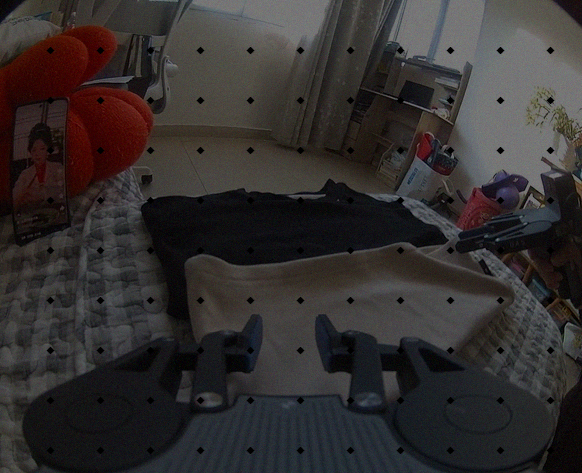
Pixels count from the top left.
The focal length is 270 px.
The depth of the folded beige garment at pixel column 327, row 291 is 224mm.
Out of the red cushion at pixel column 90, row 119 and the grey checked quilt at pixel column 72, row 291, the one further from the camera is the red cushion.
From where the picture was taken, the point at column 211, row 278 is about 190mm away.
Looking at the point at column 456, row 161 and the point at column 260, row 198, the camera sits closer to the point at column 260, row 198.
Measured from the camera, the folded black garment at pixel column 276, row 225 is 294mm away.
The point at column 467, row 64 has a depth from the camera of 1386mm.
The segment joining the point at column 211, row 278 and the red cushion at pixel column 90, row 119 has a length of 291mm.
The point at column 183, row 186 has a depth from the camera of 1246mm.
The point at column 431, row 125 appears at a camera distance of 1717mm.
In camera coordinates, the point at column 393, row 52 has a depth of 1984mm.
